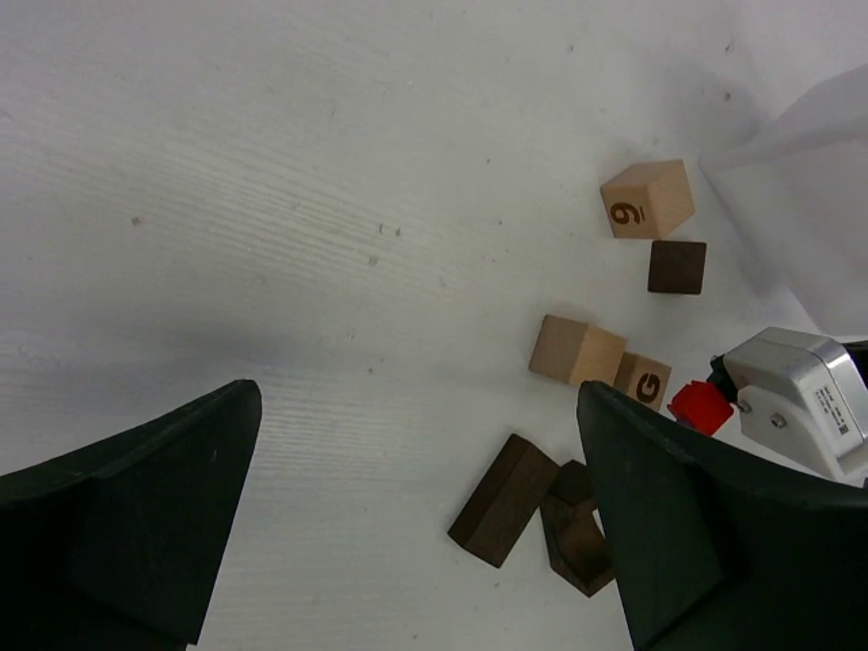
Operator: Which side of the plain tan block @ [648, 200], left or right from the camera's view, is farther from the dark block @ [507, 495] for a hand to reach in? Return JSON.
Robot: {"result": "right"}
Operator: Would a rightward swipe starting at the dark block @ [507, 495], as seen by the camera, head toward the plain tan block @ [648, 200]? Return JSON.
Robot: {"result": "yes"}
Operator: If you slide a sheet of paper down over the printed photo from its top edge, which of the plain tan block @ [648, 200] or the dark block @ [507, 495] gets hidden first? Return JSON.
Robot: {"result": "the plain tan block"}
